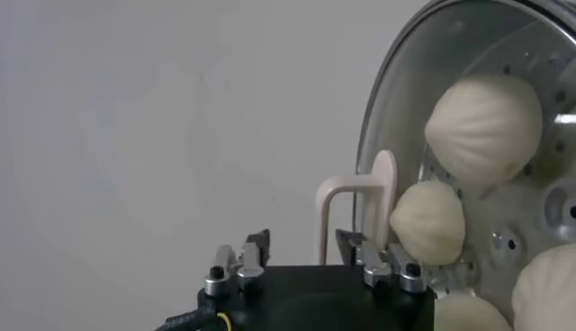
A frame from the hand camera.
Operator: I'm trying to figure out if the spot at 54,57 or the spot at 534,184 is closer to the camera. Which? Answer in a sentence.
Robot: In the comparison between the spot at 54,57 and the spot at 534,184, the closer to the camera is the spot at 534,184.
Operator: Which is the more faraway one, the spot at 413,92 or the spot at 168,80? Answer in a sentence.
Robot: Ranking the spot at 413,92 and the spot at 168,80 by depth, the farther comes out as the spot at 168,80.
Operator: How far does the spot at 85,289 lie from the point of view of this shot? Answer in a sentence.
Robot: The depth at the spot at 85,289 is 0.604 m.
